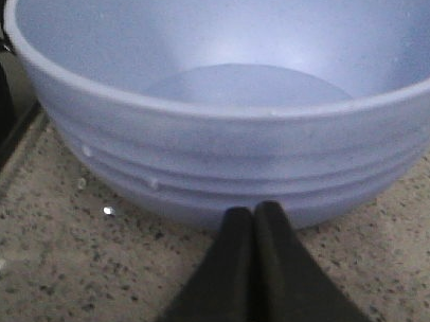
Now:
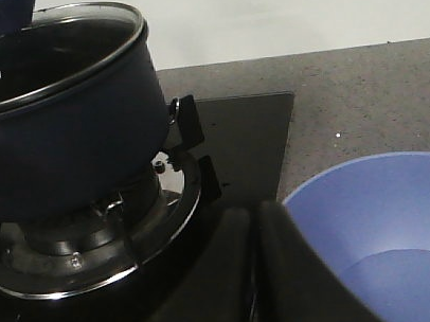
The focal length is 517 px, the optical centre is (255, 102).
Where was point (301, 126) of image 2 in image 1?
out of view
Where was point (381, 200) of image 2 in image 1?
[228, 2]
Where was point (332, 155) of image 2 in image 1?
out of view
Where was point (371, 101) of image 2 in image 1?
out of view
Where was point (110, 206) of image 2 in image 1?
out of view
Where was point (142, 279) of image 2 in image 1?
out of view
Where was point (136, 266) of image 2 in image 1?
out of view
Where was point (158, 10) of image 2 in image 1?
out of view
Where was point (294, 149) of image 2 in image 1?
out of view
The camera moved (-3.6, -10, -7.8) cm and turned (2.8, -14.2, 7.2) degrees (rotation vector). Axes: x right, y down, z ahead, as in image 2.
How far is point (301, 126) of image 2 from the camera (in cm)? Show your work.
In image 1: out of view, so can't triangulate
Estimated depth ≈ 49.1 cm
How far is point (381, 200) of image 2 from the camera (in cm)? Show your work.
In image 1: (228, 2)
Lens distortion: small
With the camera's turn undone = (228, 2) rotated by (-2.8, 14.2, -7.2) degrees = (346, 23)
Parallax in y = 23 - 200 = -177 px
Pixels from centre = 23 - 102 = -79 px
Depth = (focal length × move down - pixels from centre × move ahead) / parallax = (517 × (-10) - (-79) × (-7.8)) / (-177) = (-5170 - 616.2) / (-177) = -5786.2 / (-177) = 32.7 cm
